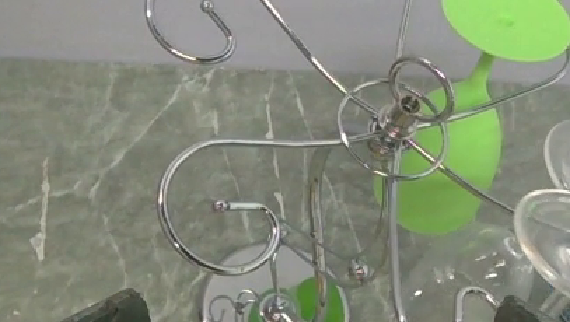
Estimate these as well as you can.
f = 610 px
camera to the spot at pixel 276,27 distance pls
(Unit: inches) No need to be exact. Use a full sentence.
From where the picture was taken, the spot at pixel 276,27 is about 26 in away.
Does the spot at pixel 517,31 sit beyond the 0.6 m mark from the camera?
Nope.
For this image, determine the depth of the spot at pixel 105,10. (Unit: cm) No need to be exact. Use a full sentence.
Measured from the camera, the spot at pixel 105,10 is 63 cm away.
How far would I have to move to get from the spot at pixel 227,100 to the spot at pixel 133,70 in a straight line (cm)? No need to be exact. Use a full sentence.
The distance of the spot at pixel 227,100 from the spot at pixel 133,70 is about 10 cm.
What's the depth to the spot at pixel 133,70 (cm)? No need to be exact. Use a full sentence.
The spot at pixel 133,70 lies at roughly 68 cm from the camera.
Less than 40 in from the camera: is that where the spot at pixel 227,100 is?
Yep.
